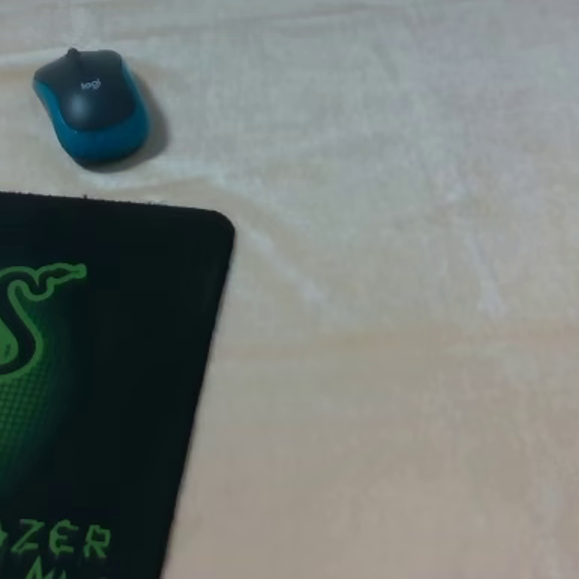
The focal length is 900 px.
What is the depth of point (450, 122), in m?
0.534
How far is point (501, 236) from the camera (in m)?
0.475
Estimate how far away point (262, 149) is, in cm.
52.8
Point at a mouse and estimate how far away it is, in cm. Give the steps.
Position in the image: (90, 97)
Opposite edges: (52, 124), (135, 85)
Apparent size = √((135 - 52)² + (124 - 85)²) = 92 px
True size ≈ 5.3 cm
Depth = focal length · true size / apparent size = 900 · 5.3 / 92 = 51.8 cm
